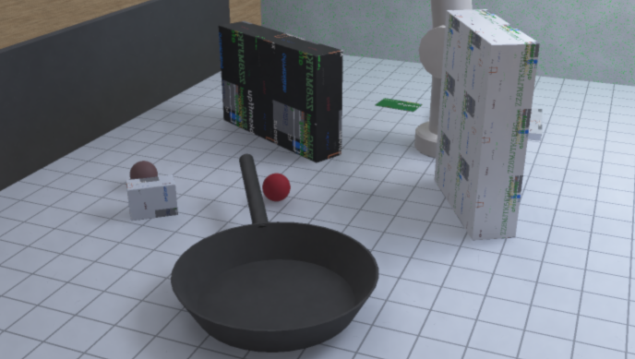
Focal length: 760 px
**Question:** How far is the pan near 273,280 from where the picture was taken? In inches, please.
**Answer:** Roughly 36.8 inches.

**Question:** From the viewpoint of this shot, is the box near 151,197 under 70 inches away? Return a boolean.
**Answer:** True

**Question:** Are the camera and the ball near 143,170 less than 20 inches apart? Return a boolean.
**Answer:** False

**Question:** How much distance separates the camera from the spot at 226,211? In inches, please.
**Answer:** Depth: 43.8 inches.

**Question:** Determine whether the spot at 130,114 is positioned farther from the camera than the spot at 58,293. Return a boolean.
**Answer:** True

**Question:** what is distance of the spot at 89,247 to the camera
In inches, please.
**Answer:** That's 40.0 inches.

